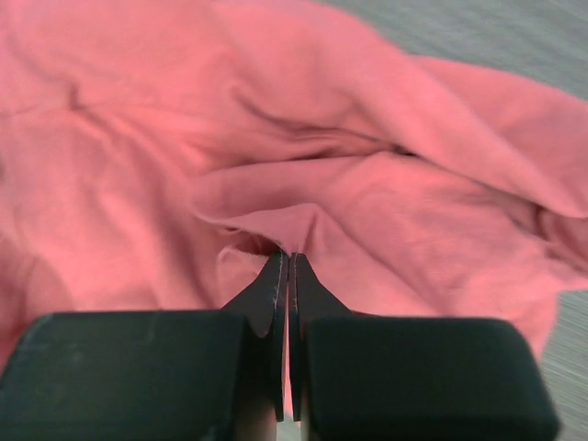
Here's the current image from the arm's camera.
i need the depth for the spot at pixel 253,150
1. 85.0 cm 2. 40.3 cm 3. 9.1 cm 4. 19.1 cm
-> 4
How far is the spot at pixel 220,153 from where the picture was taken?
1. 54.5 cm 2. 19.5 cm 3. 32.6 cm
-> 2
depth from camera for the spot at pixel 237,299
1. 9.4 cm 2. 17.1 cm
-> 1
What's the length of the vector from the spot at pixel 237,299 to the spot at pixel 491,382?
1. 7.1 cm 2. 16.8 cm 3. 25.9 cm 4. 10.9 cm
-> 1
Is it the case that the spot at pixel 323,146 lies farther from the camera than the spot at pixel 491,382?
1. No 2. Yes
-> 2
Tell me the distance between the camera and the spot at pixel 74,79.
1. 18.6 cm 2. 8.5 cm 3. 40.9 cm 4. 3.9 cm
-> 1
What's the length of the vector from the spot at pixel 558,209 to the spot at pixel 74,79?
1. 13.8 cm 2. 25.7 cm
-> 2
